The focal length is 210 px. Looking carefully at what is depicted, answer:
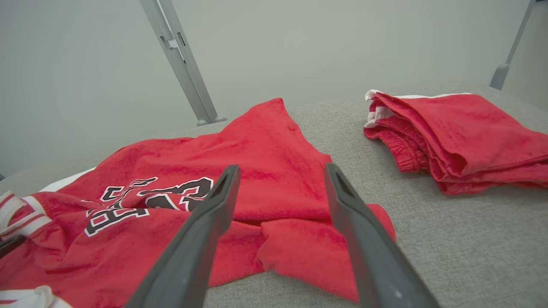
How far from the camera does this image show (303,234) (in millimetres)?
157

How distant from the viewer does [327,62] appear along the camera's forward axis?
61.5cm

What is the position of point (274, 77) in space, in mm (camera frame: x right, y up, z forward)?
(2, 230, 640)

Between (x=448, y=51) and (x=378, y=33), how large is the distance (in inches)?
9.01

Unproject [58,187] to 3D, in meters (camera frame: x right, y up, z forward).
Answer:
(-0.319, -0.051, 0.298)

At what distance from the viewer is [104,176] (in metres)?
0.276

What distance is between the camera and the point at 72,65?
0.601 m

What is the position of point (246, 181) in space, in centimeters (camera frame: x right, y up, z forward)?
(-3.0, -3.2, 23.8)

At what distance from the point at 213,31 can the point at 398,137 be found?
549mm

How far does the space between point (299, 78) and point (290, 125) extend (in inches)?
15.28

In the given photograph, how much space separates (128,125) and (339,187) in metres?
0.843

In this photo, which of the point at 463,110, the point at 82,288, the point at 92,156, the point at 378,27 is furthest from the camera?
the point at 378,27

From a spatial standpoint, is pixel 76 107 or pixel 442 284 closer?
pixel 442 284

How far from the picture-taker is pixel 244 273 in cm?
16.5

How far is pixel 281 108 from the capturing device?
0.348 metres

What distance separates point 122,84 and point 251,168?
63.8cm

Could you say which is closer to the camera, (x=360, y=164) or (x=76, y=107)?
(x=360, y=164)

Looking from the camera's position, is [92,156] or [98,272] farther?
[92,156]

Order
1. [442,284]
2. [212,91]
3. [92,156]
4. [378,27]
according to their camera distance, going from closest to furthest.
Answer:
1. [442,284]
2. [92,156]
3. [378,27]
4. [212,91]

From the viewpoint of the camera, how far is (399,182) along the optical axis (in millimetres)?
206

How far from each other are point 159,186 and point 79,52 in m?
0.621

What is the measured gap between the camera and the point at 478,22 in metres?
0.551

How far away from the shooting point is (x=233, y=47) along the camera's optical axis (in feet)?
1.927
